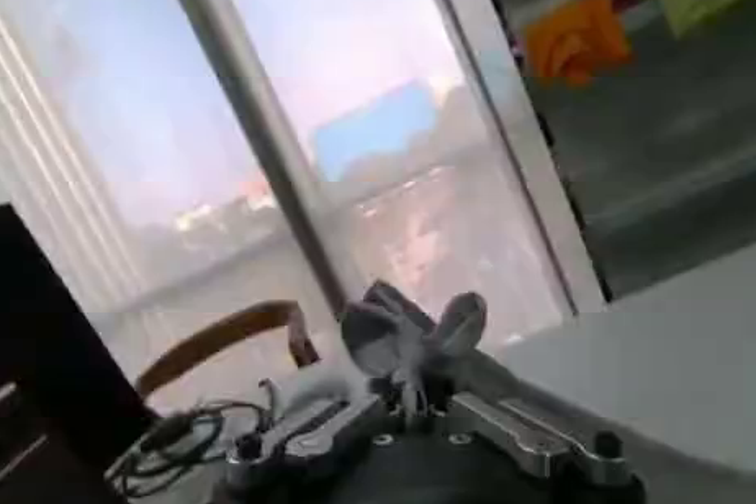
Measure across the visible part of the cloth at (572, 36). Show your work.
True size ≈ 15.6 cm
Opposite edges: (561, 6), (589, 81)
Size in pixels = √((589 - 561)² + (81 - 6)²) = 80 px
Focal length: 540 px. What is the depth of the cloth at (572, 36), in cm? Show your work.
Distance = focal length · true size / size in pixels = 540 · 15.6 / 80 = 105.3 cm
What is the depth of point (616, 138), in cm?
144.8
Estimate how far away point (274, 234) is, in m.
1.843
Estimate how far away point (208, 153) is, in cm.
179.8
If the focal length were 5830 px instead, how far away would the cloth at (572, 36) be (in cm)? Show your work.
Distance = focal length · true size / size in pixels = 5830 · 15.6 / 80 = 1136.8 cm
